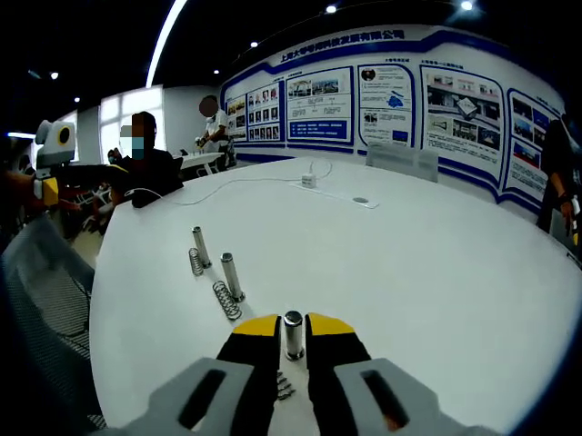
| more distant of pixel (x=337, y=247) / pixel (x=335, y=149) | Pixel (x=335, y=149). |
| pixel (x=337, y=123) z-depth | 2.14 m. |
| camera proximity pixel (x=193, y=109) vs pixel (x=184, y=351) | Pixel (x=184, y=351). |
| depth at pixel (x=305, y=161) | 1.07 m. |
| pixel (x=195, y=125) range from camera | 3.70 m. |
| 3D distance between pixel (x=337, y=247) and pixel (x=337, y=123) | 2.34 m. |
